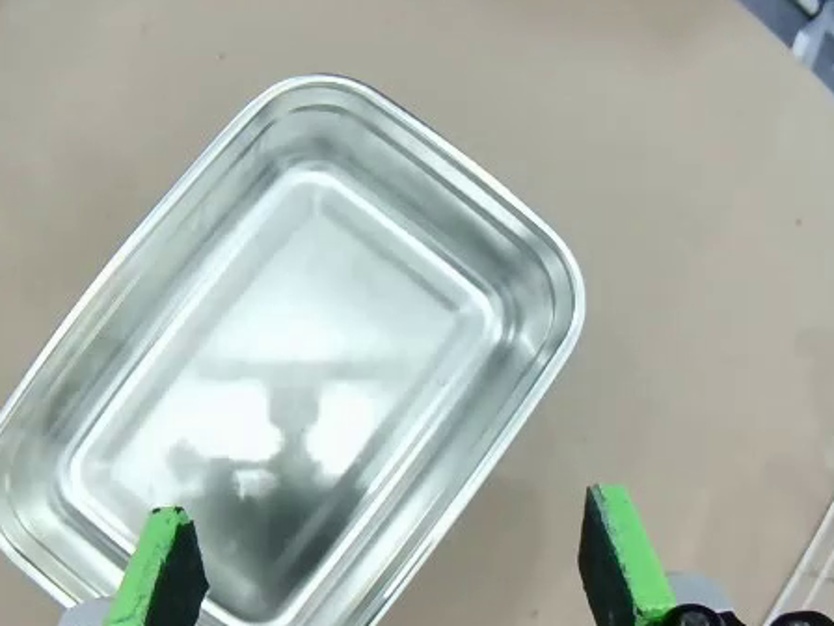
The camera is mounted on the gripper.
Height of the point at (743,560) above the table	0.0 cm
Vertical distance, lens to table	25.1 cm
